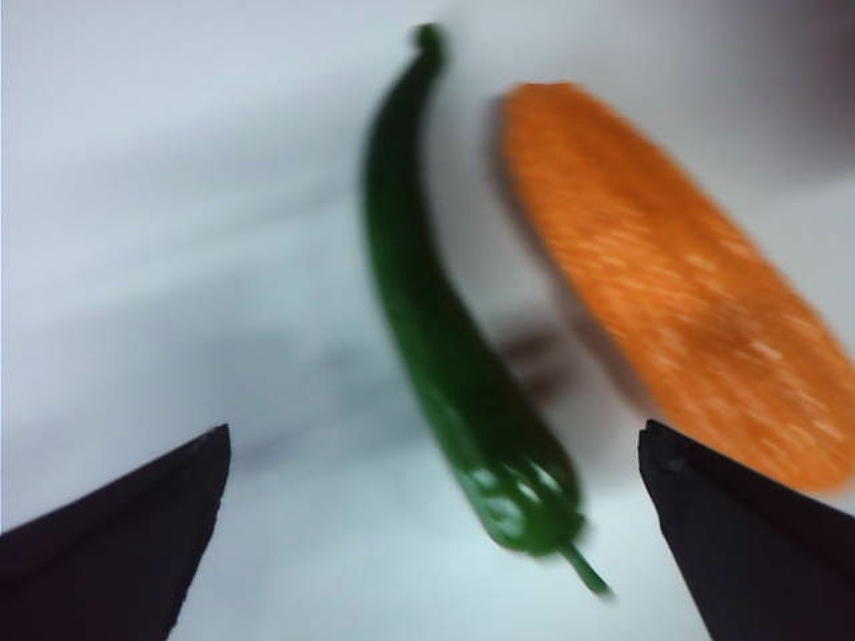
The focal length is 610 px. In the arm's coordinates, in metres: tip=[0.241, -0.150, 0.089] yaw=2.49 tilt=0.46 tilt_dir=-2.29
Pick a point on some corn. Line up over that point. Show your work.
Corn: pixel (669, 306)
Going straight down, the gripper lands at: (434, 434)
Offset right in the image ≈ 0.062 m
Offset up in the image ≈ 0.033 m
Image right, in the arm's axes = (cos(yaw), sin(yaw)) = (cos(2.49), sin(2.49)) = (-0.795, 0.606)
Image up, in the arm's axes = (-sin(yaw), cos(yaw)) = (-0.606, -0.795)
Move = offset right × image right + offset up × image up = 0.062 × (-0.795, 0.606) + 0.033 × (-0.606, -0.795) = (-0.069, 0.011) m
New position = tip + move = (0.241, -0.150) + (-0.069, 0.011) = (0.172, -0.139) m
Length of the move = √((-0.069)² + 0.011²) = 0.070 m
Lined up before moving (within 0.02 m)? 0.070 ≥ 0.02, so no
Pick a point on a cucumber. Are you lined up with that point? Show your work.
Cucumber: pixel (454, 347)
Going straight down, the gripper lands at: (434, 434)
Offset right in the image ≈ 0.005 m
Offset up in the image ≈ 0.023 m
Image right, in the arm's axes = (cos(yaw), sin(yaw)) = (cos(2.49), sin(2.49)) = (-0.795, 0.606)
Image up, in the arm's axes = (-sin(yaw), cos(yaw)) = (-0.606, -0.795)
Move = offset right × image right + offset up × image up = 0.005 × (-0.795, 0.606) + 0.023 × (-0.606, -0.795) = (-0.018, -0.015) m
New position = tip + move = (0.241, -0.150) + (-0.018, -0.015) = (0.223, -0.165) m
Length of the move = √((-0.018)² + (-0.015)²) = 0.023 m
Lined up (within 0.02 m)? 0.023 ≥ 0.02, so no
